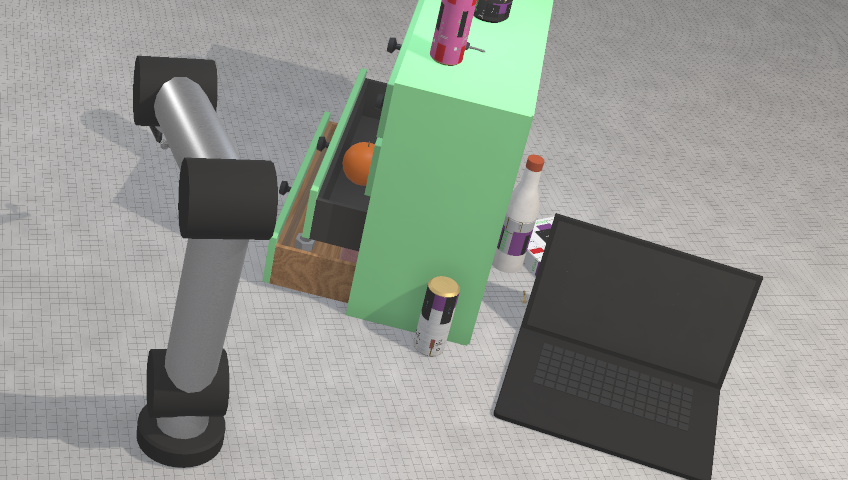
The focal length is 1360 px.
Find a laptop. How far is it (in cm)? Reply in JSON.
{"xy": [627, 347], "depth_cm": 233.4}
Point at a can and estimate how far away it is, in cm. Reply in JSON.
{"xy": [436, 316], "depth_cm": 221.4}
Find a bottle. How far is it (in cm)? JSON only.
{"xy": [519, 219], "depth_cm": 243.6}
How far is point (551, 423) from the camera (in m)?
2.17
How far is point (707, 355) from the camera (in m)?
2.31
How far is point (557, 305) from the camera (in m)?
2.33
